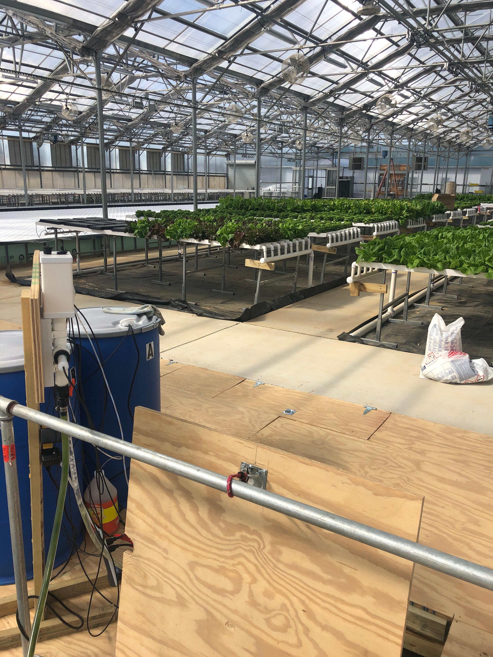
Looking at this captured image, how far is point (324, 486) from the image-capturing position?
1586 millimetres

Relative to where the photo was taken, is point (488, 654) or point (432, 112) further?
point (432, 112)

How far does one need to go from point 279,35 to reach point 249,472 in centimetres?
1394

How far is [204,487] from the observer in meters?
1.79

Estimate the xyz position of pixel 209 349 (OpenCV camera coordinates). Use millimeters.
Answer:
(-405, 231, 5613)

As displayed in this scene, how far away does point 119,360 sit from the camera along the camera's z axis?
268 cm

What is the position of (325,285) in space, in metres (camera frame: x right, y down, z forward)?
(1.40, -0.76, 9.02)

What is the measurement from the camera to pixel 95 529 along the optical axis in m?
2.40

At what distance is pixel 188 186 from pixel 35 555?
33.6 m

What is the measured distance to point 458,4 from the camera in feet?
38.4

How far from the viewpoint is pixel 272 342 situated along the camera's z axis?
5.89m

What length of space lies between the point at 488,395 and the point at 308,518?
386 centimetres

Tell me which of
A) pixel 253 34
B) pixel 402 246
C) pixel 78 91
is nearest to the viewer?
pixel 402 246

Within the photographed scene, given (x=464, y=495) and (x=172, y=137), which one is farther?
(x=172, y=137)

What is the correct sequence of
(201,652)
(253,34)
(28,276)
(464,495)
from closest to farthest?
1. (201,652)
2. (464,495)
3. (28,276)
4. (253,34)

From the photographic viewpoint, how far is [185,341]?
5.90m

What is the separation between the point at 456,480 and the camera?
9.96 feet

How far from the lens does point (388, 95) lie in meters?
11.7

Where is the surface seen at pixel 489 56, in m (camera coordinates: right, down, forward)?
(7.59, -8.50, 15.88)

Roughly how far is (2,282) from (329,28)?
34.5 ft

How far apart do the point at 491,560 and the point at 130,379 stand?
6.50ft

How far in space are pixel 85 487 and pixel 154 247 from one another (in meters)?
12.1

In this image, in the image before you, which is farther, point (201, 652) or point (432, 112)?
point (432, 112)
